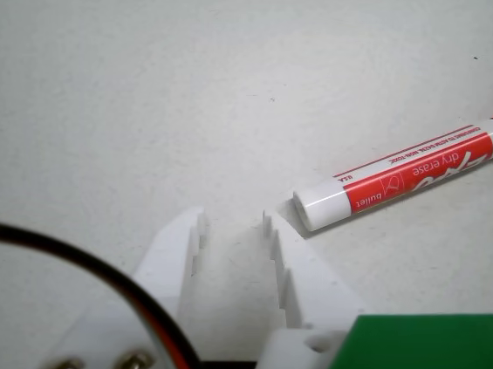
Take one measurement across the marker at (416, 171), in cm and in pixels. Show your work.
Physical size ≈ 1.7 cm
Edge pixels: (407, 148), (423, 186)
Size in pixels = √((423 - 407)² + (186 - 148)²) = 41 px
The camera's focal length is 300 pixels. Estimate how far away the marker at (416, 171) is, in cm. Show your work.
Distance = focal length × physical size / size in pixels = 300 × 1.7 / 41 = 12.4 cm
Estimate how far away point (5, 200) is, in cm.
13.5
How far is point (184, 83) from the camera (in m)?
0.142
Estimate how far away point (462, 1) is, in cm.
14.3
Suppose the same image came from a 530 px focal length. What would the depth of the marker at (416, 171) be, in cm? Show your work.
Distance = focal length × physical size / size in pixels = 530 × 1.7 / 41 = 22.0 cm
